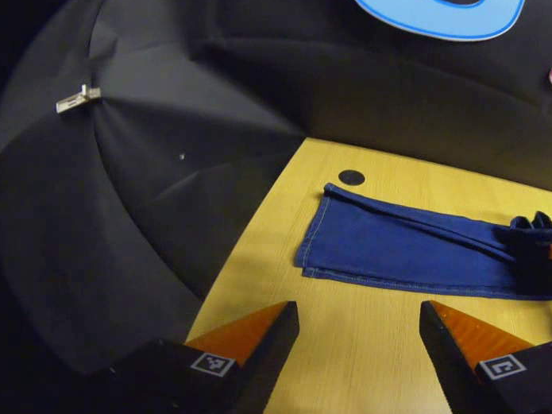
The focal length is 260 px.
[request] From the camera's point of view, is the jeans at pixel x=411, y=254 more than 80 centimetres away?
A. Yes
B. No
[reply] B
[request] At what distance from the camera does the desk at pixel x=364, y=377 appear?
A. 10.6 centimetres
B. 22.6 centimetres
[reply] B
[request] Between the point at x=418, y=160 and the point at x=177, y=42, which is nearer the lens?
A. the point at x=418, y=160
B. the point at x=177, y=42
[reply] B
